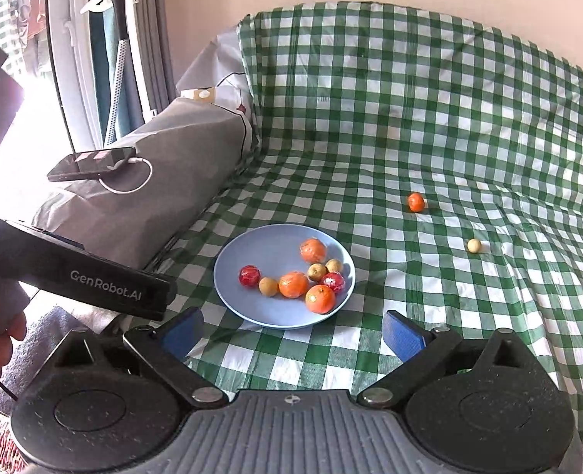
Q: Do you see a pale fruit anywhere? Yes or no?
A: Yes.
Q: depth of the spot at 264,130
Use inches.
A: 28.1
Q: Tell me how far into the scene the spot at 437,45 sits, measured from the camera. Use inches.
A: 20.1
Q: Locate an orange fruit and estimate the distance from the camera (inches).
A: 415,201, 20.2 in
